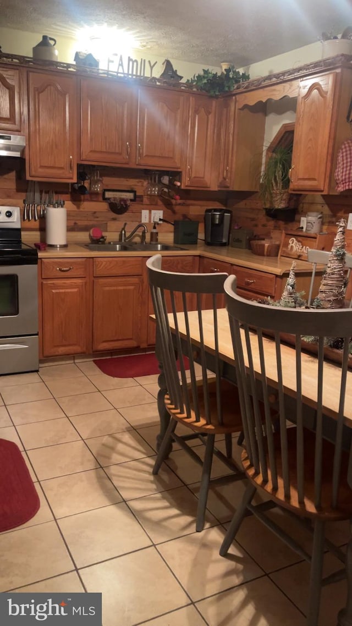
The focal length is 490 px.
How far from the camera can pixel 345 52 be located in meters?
3.18

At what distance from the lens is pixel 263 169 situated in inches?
171

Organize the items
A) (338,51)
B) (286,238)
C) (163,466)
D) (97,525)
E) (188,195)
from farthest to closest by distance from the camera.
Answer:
(188,195) > (286,238) > (338,51) > (163,466) > (97,525)

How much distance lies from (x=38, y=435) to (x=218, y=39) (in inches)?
123

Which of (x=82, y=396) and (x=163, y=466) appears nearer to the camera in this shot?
(x=163, y=466)

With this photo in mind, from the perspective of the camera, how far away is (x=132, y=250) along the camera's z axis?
434cm

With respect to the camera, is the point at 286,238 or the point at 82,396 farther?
the point at 286,238

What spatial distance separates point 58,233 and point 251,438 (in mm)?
2794

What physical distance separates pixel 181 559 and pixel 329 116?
280cm

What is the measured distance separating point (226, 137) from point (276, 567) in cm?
345

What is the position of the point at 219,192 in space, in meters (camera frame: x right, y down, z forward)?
(0.43, -1.17, 4.78)

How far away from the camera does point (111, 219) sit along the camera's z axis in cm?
434

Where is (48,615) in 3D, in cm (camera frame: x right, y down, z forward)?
(-41, 98, 158)

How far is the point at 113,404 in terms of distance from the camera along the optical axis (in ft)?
10.3

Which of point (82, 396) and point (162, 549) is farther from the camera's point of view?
point (82, 396)

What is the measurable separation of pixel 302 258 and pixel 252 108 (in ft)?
4.72

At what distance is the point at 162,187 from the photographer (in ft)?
14.7

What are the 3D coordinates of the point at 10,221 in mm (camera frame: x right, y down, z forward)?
(-1222, -673, 3633)

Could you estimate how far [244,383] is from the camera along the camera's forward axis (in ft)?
4.82

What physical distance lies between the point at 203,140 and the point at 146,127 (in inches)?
21.3

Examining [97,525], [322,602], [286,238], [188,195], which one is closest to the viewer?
[322,602]

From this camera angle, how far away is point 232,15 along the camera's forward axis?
3248 millimetres

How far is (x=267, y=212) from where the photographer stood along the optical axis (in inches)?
164
